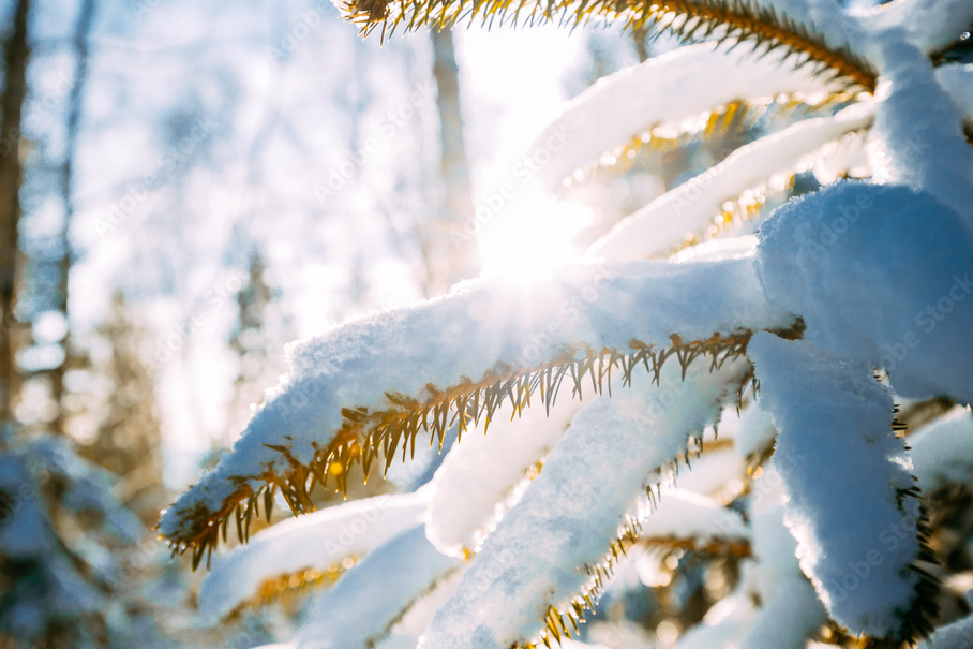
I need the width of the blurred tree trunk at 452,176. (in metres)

0.21 meters

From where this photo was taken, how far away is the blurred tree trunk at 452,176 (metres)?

4.49 meters

